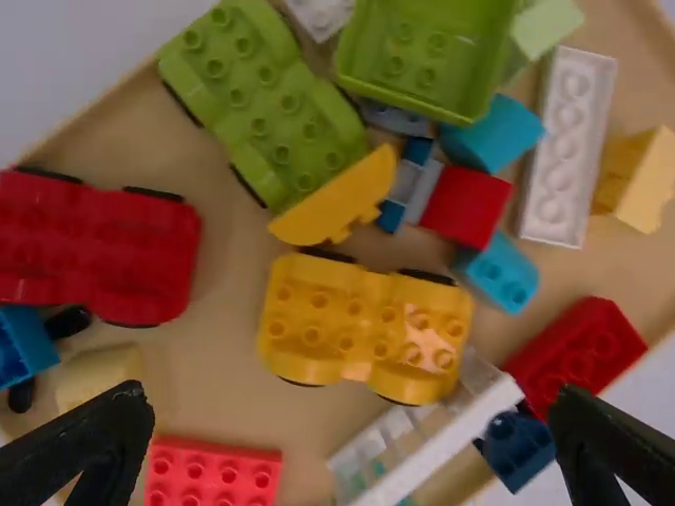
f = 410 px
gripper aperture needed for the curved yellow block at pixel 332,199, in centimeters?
2.1 centimeters.

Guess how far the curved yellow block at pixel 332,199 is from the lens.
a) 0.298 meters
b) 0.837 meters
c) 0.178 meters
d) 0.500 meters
c) 0.178 meters

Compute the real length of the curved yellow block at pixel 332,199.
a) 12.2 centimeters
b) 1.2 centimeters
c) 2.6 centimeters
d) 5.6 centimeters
d) 5.6 centimeters

